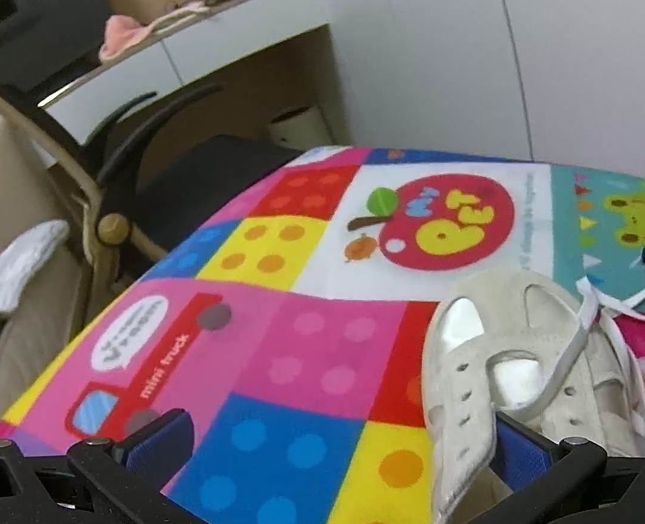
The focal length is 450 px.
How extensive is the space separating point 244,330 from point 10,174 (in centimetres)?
114.9

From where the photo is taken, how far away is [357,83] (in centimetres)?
134.8

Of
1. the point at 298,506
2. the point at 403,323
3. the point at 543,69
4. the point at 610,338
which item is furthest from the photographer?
the point at 543,69

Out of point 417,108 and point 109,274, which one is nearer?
point 109,274

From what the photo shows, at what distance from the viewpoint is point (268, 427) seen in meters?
0.259

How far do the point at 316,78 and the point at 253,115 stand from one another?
294mm

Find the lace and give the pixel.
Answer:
(628, 304)

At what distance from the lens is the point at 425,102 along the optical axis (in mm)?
1028

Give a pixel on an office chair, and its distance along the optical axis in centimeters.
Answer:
(199, 179), 103.2 centimeters

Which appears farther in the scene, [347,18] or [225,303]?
[347,18]

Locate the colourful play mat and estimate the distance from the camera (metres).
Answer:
[310, 340], 0.309 metres

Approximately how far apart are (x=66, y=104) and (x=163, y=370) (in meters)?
1.122

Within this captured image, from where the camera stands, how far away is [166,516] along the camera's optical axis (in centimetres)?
6.2

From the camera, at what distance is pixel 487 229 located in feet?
1.128

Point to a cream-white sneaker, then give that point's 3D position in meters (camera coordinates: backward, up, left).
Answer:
[508, 364], at (-0.169, -0.041, -0.077)

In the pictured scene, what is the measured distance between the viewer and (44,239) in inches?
38.10

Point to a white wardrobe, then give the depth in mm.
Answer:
(574,29), 493 mm

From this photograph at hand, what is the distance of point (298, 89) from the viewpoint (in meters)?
1.766

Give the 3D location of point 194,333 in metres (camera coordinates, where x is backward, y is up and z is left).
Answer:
(-0.333, -0.054, 0.099)

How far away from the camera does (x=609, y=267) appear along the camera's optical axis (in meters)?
0.271

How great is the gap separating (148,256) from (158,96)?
0.668m

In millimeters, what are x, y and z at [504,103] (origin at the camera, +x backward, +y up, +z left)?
(-747, 301, -334)
